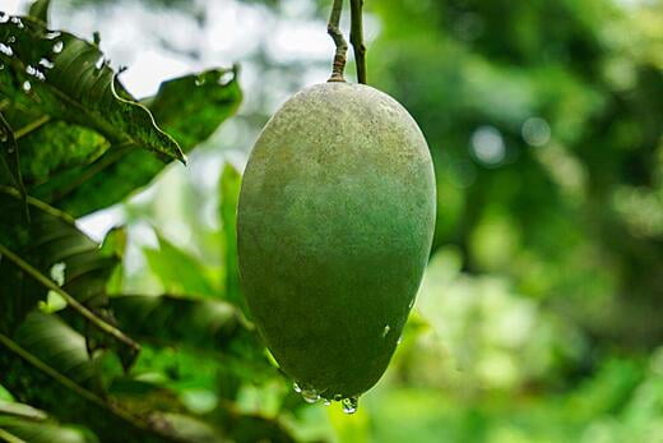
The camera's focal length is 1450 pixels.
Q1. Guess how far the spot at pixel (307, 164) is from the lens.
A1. About 57 centimeters from the camera.

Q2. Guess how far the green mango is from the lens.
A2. About 56 centimeters from the camera.

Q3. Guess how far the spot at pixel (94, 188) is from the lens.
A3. About 77 centimeters from the camera.

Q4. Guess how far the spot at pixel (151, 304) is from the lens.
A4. About 80 centimeters from the camera.

